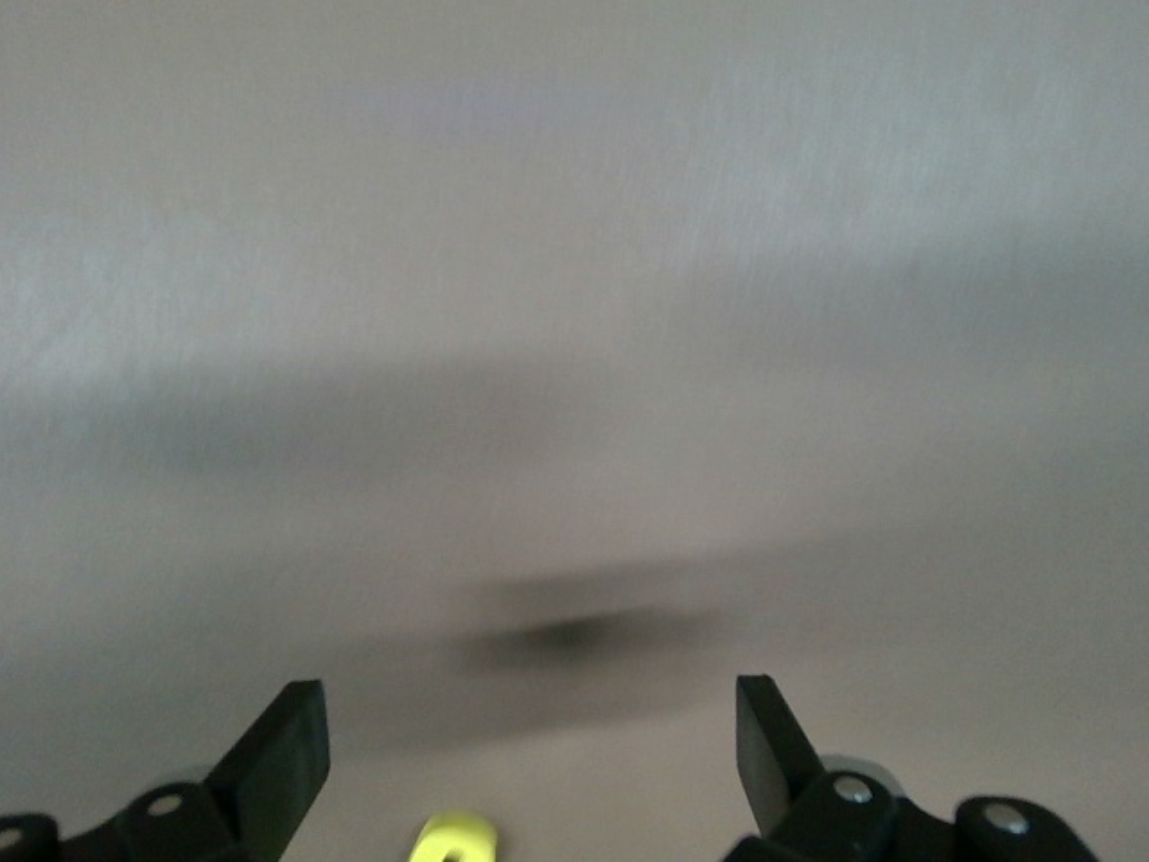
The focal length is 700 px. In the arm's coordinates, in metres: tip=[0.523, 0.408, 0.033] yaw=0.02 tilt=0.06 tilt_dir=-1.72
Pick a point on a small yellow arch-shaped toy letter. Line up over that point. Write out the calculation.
Small yellow arch-shaped toy letter: at (456, 835)
Where the gripper would land: (541, 619)
Error right in the image: about -0.025 m
Error up in the image: about -0.065 m
Image right, in the arm's axes = (cos(yaw), sin(yaw)) = (cos(0.02), sin(0.02)) = (1.000, 0.020)
Image up, in the arm's axes = (-sin(yaw), cos(yaw)) = (-0.020, 1.000)
Move = error right * image right + error up * image up = -0.025 * (1.000, 0.020) + (-0.065) * (-0.020, 1.000) = (-0.024, -0.066) m
Target = tip + move = (0.523, 0.408) + (-0.024, -0.066) = (0.499, 0.342) m
Length of the move = sqrt((-0.024)^2 + (-0.066)^2) = 0.070 m
Lined up before moving (within 0.02 m)? 0.070 >= 0.02, so no
